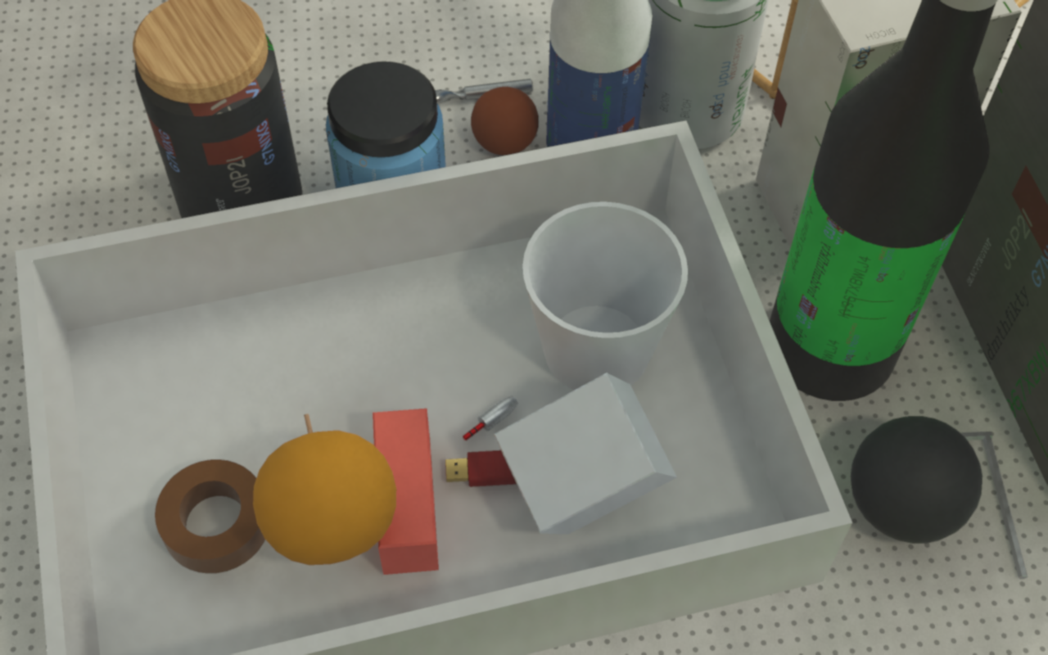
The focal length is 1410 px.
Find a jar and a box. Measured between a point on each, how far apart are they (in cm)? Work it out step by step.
Jar: pixel (215, 105), depth ≈ 74.3 cm
Box: pixel (584, 455), depth ≈ 70.0 cm
Gap across the image ≈ 26.5 cm
Depth gap = 74.3 - 70.0 = 4.3 cm
Total distance = sqrt(gap across the image^2 + depth gap^2) = sqrt(26.5^2 + 4.3^2) = 26.8 cm
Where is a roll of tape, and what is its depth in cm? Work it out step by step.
Location: (192, 493)
Opposite edges: (199, 460), (216, 572)
Size in pixels = sqrt((216 - 199)^2 + (572 - 460)^2) = 113 px
Real size ≈ 6.1 cm
Distance from the camera = focal length * real size / size in pixels = 1410 * 6.1 / 113 = 76.1 cm
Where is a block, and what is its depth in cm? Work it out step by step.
Location: (413, 491)
Opposite edges: (398, 410), (409, 572)
Size in pixels = sqrt((409 - 398)^2 + (572 - 410)^2) = 162 px
Real size ≈ 8.5 cm
Distance from the camera = focal length * real size / size in pixels = 1410 * 8.5 / 162 = 74.0 cm
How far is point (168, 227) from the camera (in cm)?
76.8
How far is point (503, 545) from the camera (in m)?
0.747
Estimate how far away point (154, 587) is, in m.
0.733
